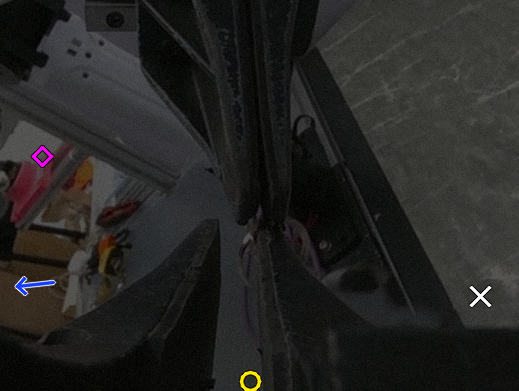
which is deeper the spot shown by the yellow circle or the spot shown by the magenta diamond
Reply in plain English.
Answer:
Of the spot shown by the yellow circle and the spot shown by the magenta diamond, the one sitting further away is the spot shown by the magenta diamond.
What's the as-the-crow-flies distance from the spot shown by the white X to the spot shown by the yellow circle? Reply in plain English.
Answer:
The spot shown by the yellow circle lies at a distance from the spot shown by the white X of about 26.7 cm.
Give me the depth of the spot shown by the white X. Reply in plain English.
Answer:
Along the camera's viewing axis, the spot shown by the white X is 46.2 cm out.
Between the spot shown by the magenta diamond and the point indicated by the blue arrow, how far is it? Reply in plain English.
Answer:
Between the point indicated by the blue arrow and the spot shown by the magenta diamond, the distance is 100.8 cm.
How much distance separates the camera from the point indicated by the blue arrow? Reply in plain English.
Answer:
By my estimate, the point indicated by the blue arrow is 232.6 cm from the camera.
